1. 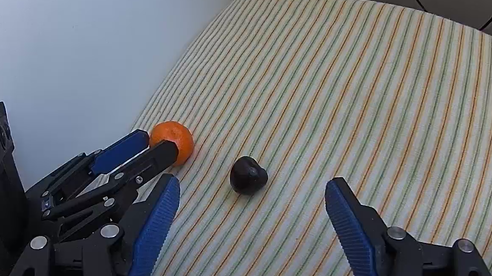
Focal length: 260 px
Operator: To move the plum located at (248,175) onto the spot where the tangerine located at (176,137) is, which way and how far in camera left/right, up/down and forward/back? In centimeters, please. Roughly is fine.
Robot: 6 cm to the left, 2 cm up and 4 cm forward
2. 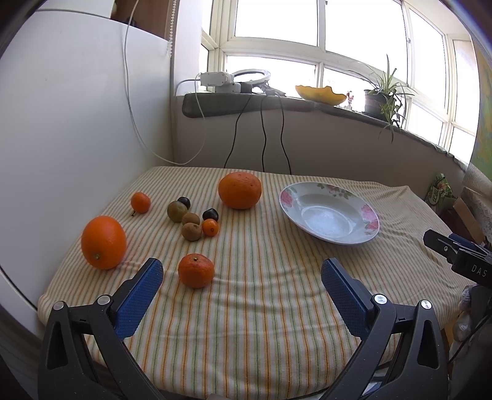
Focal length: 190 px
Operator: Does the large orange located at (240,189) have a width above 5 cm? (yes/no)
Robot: Yes
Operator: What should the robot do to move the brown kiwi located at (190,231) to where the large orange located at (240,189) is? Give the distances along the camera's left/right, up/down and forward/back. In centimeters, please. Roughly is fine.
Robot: 7 cm to the right, 6 cm up and 6 cm forward
